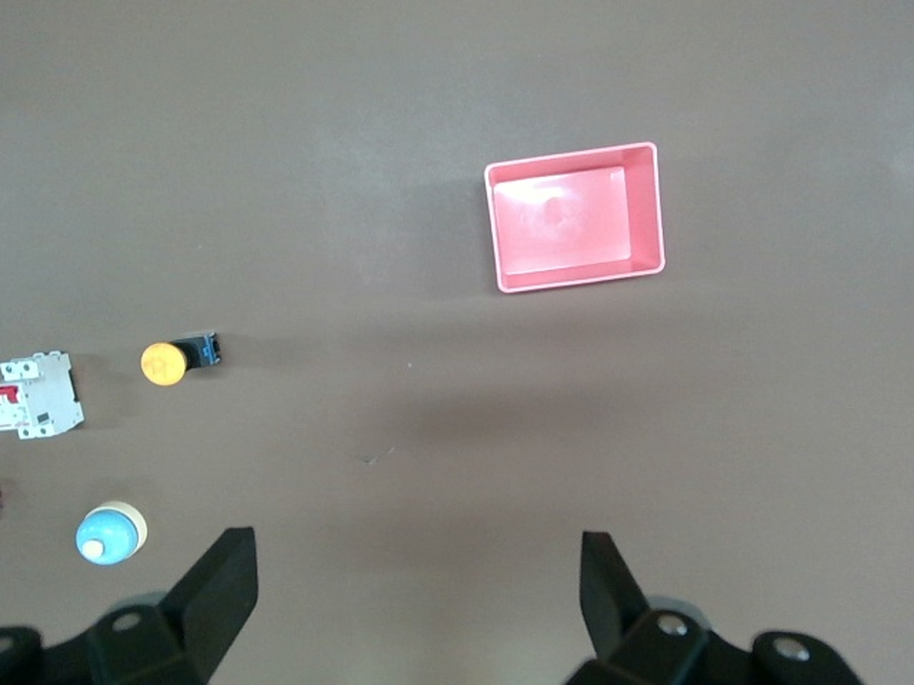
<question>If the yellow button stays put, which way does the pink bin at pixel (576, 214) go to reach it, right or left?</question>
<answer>Left.</answer>
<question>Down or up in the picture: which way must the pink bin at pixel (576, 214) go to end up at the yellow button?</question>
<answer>Down.</answer>
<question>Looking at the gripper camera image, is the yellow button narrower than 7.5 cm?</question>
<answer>Yes.</answer>
